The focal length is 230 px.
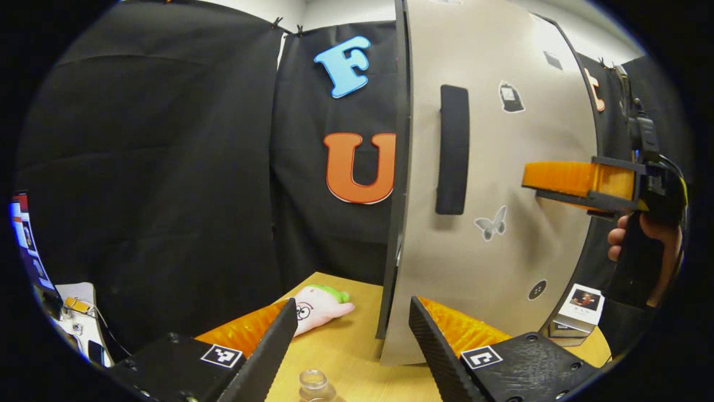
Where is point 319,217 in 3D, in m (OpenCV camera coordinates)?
(-0.143, 0.070, 0.868)

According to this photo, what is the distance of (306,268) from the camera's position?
0.93m

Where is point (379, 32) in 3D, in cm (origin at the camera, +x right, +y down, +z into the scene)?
(8.9, -80.5, 71.7)

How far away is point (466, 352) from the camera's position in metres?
0.07

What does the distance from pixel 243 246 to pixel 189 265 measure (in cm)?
25.5

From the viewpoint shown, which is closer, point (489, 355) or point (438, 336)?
point (489, 355)

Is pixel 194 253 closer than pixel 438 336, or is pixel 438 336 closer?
pixel 438 336

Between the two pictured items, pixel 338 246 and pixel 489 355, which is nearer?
pixel 489 355

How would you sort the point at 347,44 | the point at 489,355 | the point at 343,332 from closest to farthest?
the point at 489,355 < the point at 343,332 < the point at 347,44

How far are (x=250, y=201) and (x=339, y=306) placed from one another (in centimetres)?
56.0

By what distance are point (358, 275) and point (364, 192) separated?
369 mm

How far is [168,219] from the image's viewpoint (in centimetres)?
62.3

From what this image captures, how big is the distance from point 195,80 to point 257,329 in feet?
3.10

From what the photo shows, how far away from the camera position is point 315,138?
0.84m

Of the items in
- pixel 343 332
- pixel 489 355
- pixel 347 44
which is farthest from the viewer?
pixel 347 44

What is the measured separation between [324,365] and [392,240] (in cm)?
39.3

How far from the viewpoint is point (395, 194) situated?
337 mm

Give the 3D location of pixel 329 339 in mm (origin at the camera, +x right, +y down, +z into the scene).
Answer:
(-74, 416, 502)

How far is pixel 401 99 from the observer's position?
30.8cm

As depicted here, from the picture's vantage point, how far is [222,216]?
76.1 centimetres

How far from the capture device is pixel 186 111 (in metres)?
0.60

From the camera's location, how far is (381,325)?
1.281 feet

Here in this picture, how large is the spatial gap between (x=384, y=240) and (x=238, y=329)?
73.7 cm
